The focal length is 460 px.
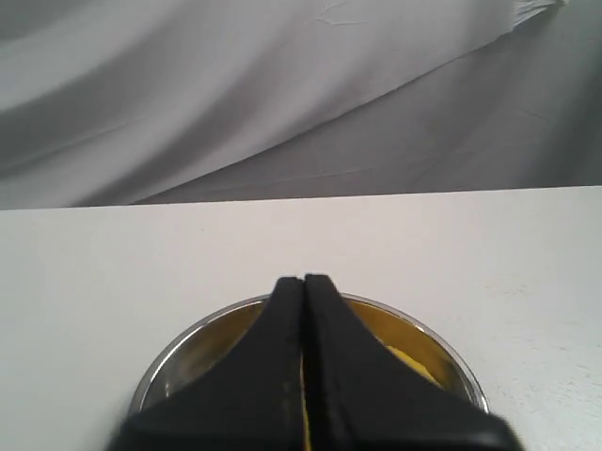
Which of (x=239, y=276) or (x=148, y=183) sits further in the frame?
(x=148, y=183)

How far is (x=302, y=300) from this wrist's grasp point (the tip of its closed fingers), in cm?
2.3

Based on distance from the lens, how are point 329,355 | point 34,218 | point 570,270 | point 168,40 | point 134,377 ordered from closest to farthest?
point 329,355
point 134,377
point 570,270
point 34,218
point 168,40

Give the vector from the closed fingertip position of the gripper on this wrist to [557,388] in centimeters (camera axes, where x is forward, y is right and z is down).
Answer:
(24.3, 19.8, 11.1)

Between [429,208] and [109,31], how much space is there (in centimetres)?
77.2

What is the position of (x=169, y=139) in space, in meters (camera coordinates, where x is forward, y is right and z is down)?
(1.086, -0.303, -0.153)

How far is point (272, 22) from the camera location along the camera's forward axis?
39.91 inches

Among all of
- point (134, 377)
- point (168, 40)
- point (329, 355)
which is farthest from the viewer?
point (168, 40)

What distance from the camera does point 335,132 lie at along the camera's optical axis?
1125 mm

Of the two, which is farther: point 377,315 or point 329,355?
point 377,315

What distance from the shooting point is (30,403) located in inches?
14.33

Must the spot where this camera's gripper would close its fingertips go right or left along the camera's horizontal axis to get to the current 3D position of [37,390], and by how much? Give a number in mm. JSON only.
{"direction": "left", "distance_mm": 212}

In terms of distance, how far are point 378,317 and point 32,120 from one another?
3.194ft

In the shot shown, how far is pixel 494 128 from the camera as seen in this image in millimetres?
1151

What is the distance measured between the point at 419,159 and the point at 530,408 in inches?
34.74

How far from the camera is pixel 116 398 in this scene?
1.199 ft

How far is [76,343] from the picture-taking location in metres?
0.424

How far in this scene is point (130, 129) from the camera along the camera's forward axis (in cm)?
107.0

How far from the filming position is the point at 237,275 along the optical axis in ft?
1.686

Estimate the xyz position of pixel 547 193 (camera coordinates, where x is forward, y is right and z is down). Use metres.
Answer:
(0.680, 0.362, -0.017)

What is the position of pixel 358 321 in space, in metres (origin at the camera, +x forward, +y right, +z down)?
(0.089, 0.011, 0.023)

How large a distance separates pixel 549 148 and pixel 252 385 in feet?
4.195

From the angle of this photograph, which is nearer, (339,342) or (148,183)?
(339,342)

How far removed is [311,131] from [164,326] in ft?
2.478

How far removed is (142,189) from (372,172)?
0.574 metres

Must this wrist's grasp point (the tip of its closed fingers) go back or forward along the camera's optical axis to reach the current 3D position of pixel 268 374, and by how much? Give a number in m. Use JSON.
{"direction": "back", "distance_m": 0.050}

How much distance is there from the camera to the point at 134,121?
1064mm
